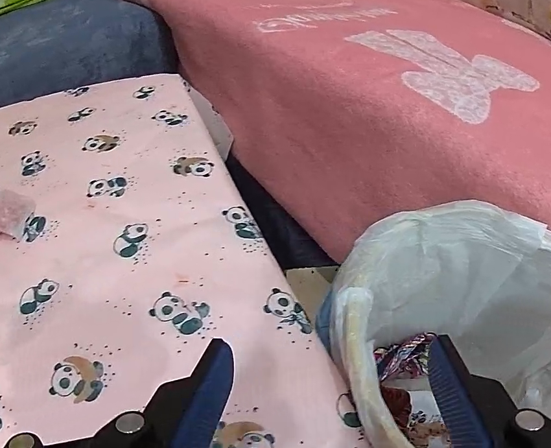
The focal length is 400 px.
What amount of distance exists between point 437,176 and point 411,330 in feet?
0.55

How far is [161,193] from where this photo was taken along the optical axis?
310 millimetres

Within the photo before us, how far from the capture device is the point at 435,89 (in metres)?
0.40

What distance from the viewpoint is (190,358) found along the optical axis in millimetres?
218

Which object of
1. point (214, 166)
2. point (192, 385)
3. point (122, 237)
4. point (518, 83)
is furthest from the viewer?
point (518, 83)

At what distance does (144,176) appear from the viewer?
1.058 ft

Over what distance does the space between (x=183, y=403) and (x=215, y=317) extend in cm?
15.2

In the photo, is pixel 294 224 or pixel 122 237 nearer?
pixel 122 237

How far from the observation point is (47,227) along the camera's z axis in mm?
275

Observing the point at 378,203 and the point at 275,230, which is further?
the point at 275,230

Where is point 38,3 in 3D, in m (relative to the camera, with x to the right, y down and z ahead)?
(-0.621, -0.554, 0.769)

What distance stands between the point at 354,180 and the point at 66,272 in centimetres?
32.0

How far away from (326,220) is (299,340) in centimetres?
29.0

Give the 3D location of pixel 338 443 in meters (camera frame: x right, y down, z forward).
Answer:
(0.031, 0.116, 0.187)

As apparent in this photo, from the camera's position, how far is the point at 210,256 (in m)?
0.27

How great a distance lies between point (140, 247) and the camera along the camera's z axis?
27.1 cm

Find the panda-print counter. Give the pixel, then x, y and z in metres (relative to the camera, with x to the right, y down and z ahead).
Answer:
[100,271], at (-0.120, 0.031, 0.253)

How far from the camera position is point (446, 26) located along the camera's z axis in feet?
2.00
